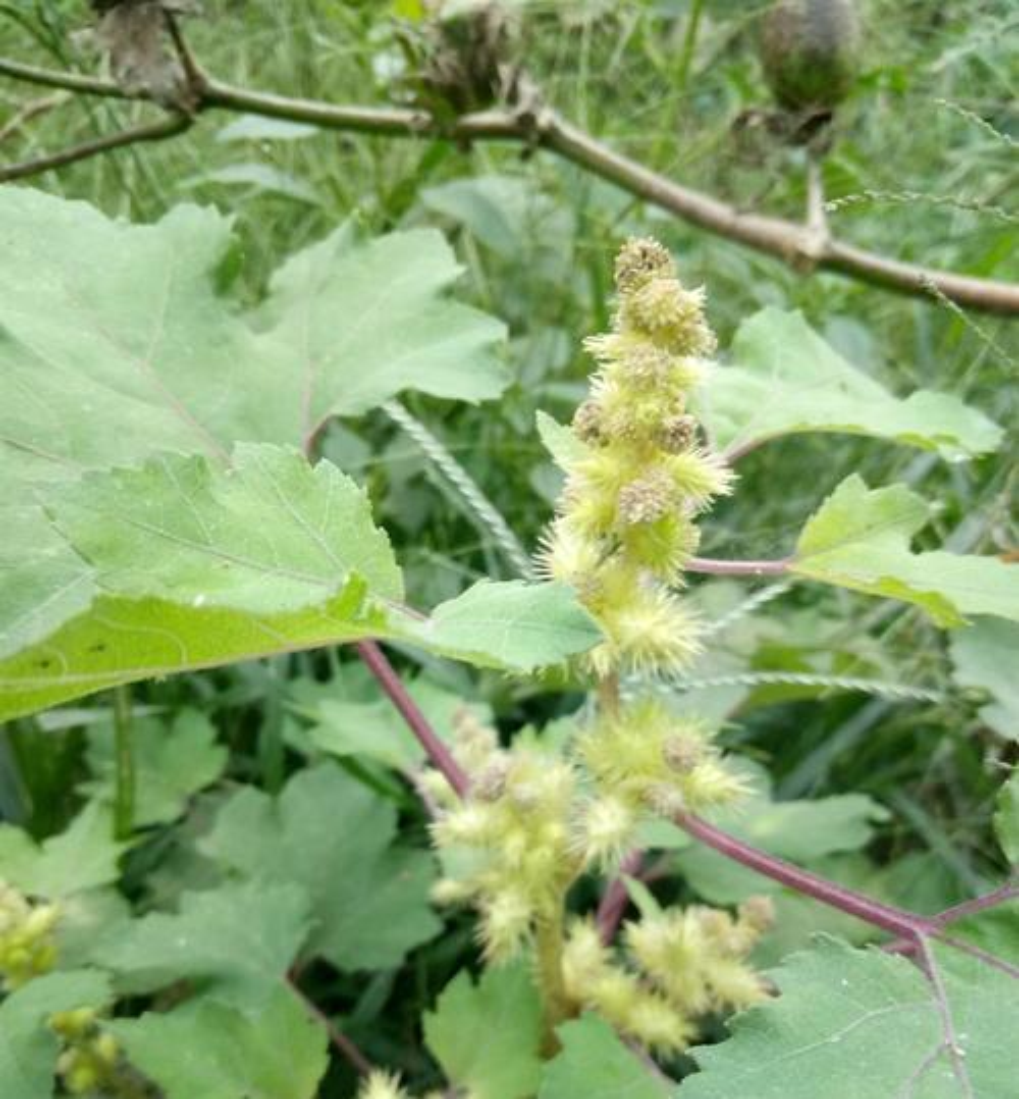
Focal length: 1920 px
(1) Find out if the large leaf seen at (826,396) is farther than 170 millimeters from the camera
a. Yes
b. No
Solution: a.
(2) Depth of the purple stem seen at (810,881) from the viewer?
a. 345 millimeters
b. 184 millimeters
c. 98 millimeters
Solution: a.
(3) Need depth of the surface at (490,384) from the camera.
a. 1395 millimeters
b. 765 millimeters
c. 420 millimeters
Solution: c.
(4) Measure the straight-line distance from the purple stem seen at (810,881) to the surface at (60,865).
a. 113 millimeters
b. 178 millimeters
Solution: b.
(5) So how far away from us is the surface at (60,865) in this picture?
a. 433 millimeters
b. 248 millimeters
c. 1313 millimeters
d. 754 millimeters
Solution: a.
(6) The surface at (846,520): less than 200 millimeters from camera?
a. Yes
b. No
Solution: b.
